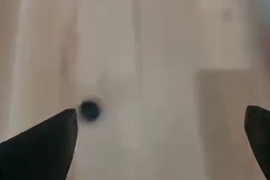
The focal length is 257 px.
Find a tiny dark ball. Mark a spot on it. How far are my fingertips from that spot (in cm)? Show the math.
Where the fingertips would meet: pixel (160, 118), depth ≈ 11.0 cm
Tiny dark ball: pixel (89, 111), depth ≈ 17.8 cm
Ahead = object depth − fingertip depth = 17.8 − 11.0 = 6.8 cm
Right of the fingertips ≈ -4.2 cm
Down from the fingertips ≈ 0.7 cm
Total distance = √(ahead² + right² + down²) = √(6.8² + (-4.2)² + 0.7²) = 8.0 cm
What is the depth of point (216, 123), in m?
0.187
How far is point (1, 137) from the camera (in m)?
0.166
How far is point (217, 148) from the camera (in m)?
0.181
